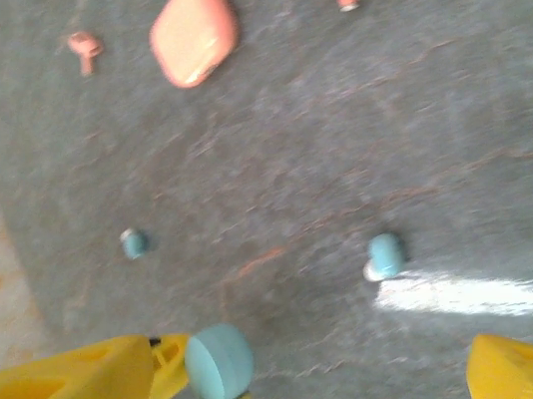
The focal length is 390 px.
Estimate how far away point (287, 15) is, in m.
0.199
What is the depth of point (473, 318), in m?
0.187
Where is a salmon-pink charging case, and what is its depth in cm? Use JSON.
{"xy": [195, 30], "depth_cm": 21.6}
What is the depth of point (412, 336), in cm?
21.1
